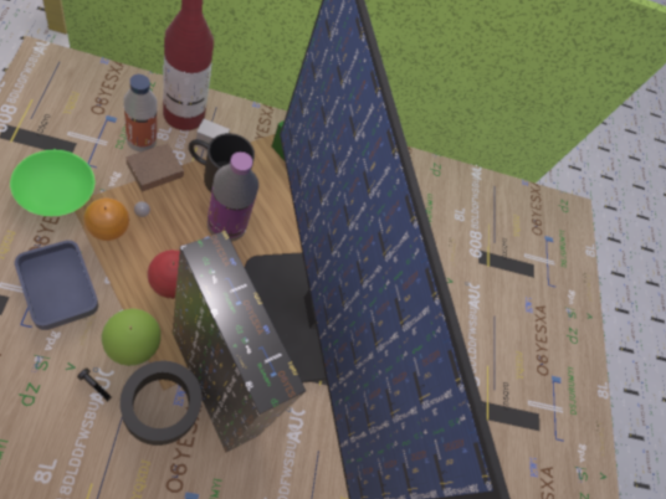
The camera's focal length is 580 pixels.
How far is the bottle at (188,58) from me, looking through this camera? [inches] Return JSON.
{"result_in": 34.6}
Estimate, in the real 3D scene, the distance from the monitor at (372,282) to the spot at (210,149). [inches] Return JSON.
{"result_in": 17.7}
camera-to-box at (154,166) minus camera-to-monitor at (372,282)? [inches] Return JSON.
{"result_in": 12.6}
